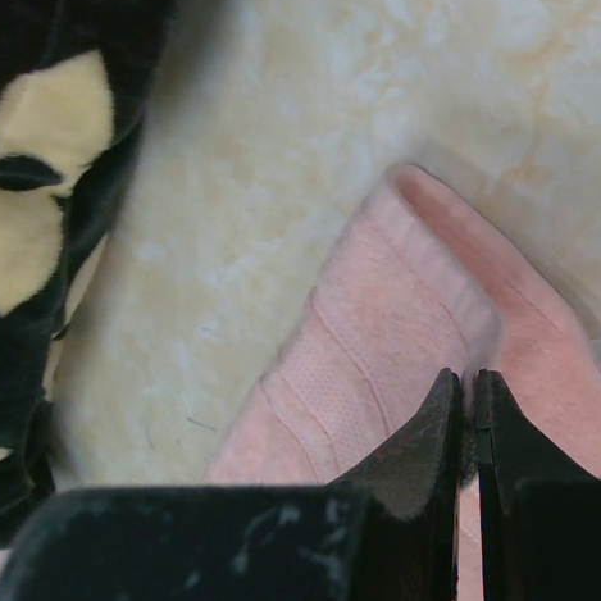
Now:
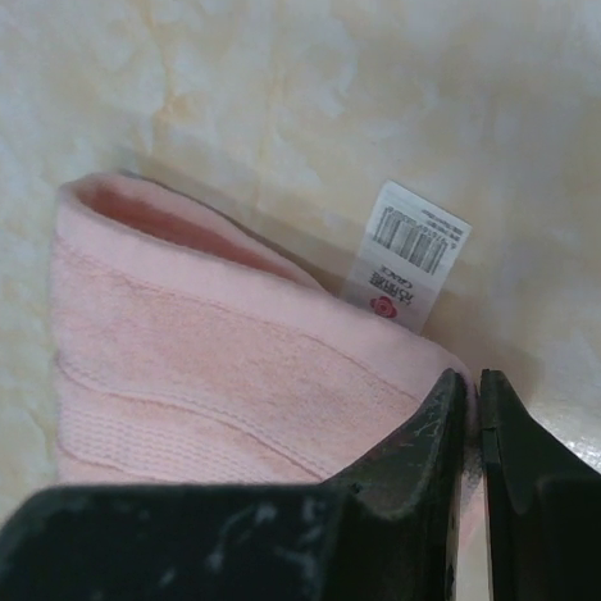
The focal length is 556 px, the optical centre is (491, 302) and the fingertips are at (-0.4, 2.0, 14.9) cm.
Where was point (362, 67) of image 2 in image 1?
out of view
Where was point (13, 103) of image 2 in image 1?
[392, 122]
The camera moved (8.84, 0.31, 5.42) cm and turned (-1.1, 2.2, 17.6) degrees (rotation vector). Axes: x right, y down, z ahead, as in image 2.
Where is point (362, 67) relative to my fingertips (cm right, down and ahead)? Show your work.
Match in image 1: out of view, so can't triangulate
Estimated depth ~ 15.5 cm
Right of the camera = (x - centre x) * depth / focal length = (362 - 491) * 15.5 / 556 = -3.6 cm
Down from the camera = (y - centre y) * depth / focal length = (67 - 302) * 15.5 / 556 = -6.6 cm
From the fingertips = (right, down, depth) - fingertips = (-3.6, -6.6, 15.5) - (-0.4, 2.0, 14.9) = (-3.2, -8.6, 0.6) cm
Is that point where the fingertips would close? no
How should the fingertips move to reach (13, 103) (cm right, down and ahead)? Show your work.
Match in image 1: (392, 122)
Lens distortion: small
Without the rotation = (392, 122) rotated by (1.1, -2.2, -17.6) degrees = (317, 151)
Disparity in x = 317 - 13 = 304 px
Pixels from centre = 317 - 491 = -174 px
Depth = (focal length * move right - pixels from centre * move ahead) / disparity = (556 * 8.84 - (-174) * 5.42) / 304 = (4915.04 - (-943.08)) / 304 = 5858.12 / 304 = 19.3 cm
Right of the camera ~ -16.9 cm
Down from the camera ~ -7.0 cm
From the fingertips = (right, down, depth) - fingertips = (-16.9, -7.0, 19.3) - (-0.4, 2.0, 14.9) = (-16.5, -9.0, 4.4) cm
Is that point where the fingertips would close? no
